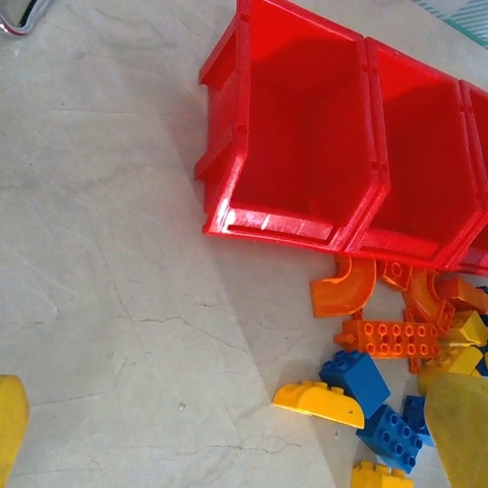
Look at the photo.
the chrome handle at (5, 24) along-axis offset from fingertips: 238 mm.
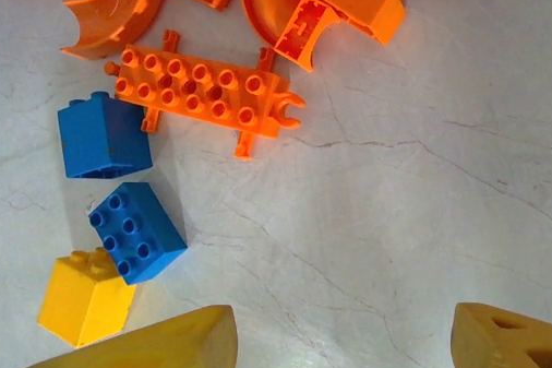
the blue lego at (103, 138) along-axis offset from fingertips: 140 mm.
